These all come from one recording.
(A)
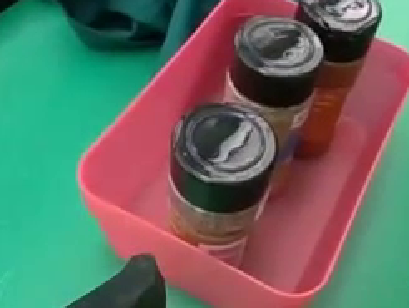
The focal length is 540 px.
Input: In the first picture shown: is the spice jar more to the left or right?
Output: Right.
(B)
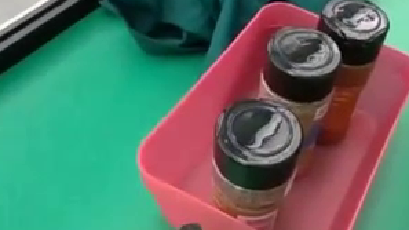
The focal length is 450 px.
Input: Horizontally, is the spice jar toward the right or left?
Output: Right.
